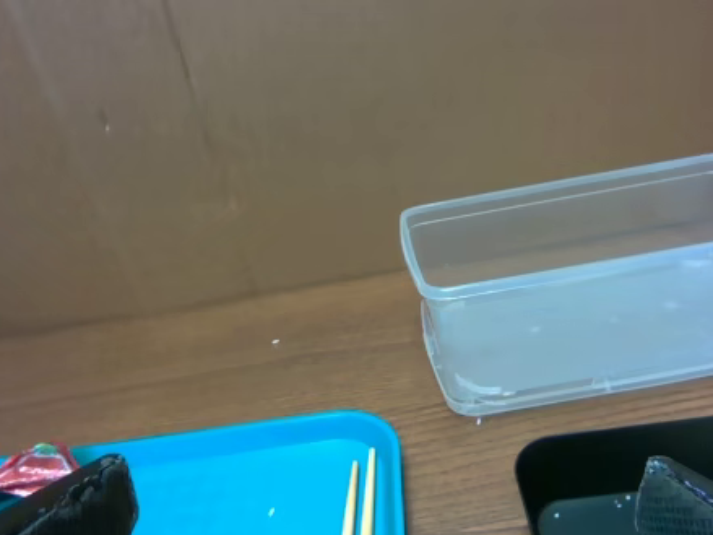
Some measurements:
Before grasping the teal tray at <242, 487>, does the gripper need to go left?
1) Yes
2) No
1
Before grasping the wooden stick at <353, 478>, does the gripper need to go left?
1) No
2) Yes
2
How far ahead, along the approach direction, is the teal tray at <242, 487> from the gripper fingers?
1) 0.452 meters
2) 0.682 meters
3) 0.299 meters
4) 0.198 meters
4
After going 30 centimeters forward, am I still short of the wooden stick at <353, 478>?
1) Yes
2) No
2
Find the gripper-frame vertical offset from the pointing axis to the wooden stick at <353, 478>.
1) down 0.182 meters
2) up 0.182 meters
1
